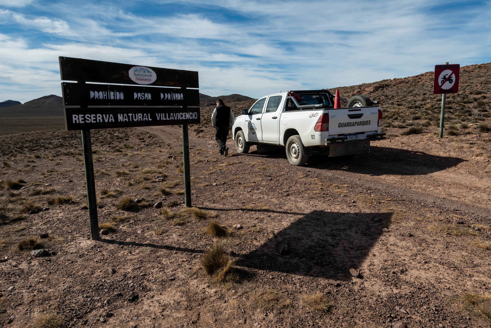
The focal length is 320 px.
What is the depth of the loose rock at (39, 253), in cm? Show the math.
Endpoints: (30, 254), (48, 252)
Real size: about 23.6 cm
Size in pixels = sqrt((48 - 30)^2 + (254 - 252)^2) = 18 px
Depth = focal length * real size / size in pixels = 320 * 23.6 / 18 = 419.6 cm
